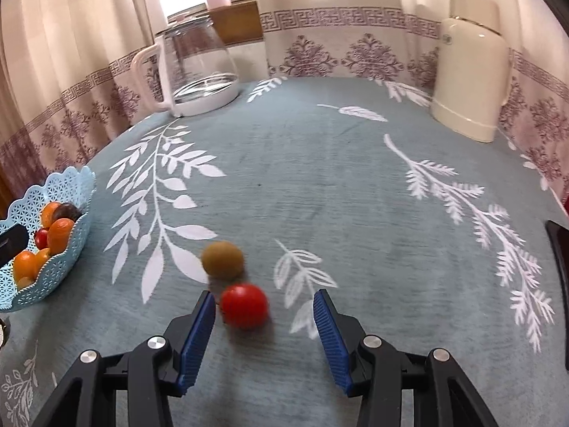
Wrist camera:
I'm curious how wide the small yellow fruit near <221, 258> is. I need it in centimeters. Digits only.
2.8
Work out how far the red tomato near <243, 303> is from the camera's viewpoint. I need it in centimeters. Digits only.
12.7
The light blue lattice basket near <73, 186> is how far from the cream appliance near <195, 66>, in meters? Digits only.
0.312
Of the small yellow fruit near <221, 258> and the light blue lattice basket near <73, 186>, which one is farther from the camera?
light blue lattice basket
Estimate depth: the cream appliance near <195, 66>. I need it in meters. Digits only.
0.372
